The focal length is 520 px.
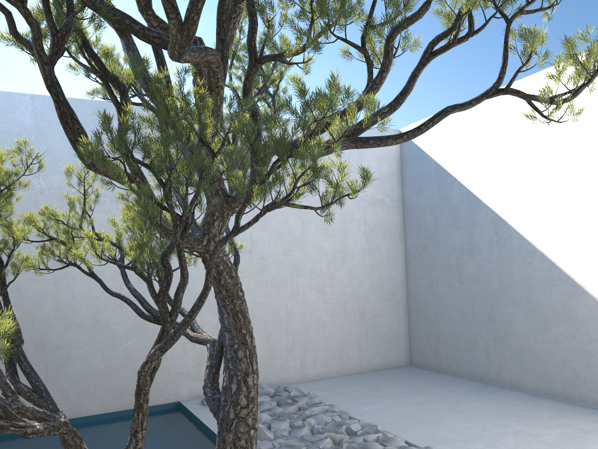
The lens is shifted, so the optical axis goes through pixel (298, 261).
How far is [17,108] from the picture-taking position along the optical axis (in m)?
4.28

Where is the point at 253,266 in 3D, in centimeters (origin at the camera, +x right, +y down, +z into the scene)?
(-45, 5, 519)

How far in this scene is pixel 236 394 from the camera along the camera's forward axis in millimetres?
1943

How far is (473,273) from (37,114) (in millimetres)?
4221

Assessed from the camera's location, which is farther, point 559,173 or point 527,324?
point 527,324

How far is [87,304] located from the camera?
4.49 meters

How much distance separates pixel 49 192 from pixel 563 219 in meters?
4.28

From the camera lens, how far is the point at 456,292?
5.32m

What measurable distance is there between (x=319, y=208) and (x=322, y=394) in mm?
3801

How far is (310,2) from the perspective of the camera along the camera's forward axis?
1.43m

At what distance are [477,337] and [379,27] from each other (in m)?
4.26

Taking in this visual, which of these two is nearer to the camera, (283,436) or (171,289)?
(283,436)

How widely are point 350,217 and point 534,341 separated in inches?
89.0

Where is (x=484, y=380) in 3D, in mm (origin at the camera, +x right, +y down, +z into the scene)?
(1807, 1154, 5018)

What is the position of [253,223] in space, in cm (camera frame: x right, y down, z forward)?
(-12, -10, 134)

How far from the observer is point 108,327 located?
4558 millimetres

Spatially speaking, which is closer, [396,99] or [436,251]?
[396,99]

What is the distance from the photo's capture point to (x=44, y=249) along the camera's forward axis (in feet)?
8.24

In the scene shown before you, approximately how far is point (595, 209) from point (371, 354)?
275 centimetres

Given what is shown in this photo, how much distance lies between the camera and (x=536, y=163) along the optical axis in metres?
4.41

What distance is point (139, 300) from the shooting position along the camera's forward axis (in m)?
2.31

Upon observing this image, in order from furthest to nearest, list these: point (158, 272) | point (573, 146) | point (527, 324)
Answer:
point (527, 324), point (573, 146), point (158, 272)

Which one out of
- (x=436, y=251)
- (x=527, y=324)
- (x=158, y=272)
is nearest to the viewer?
(x=158, y=272)
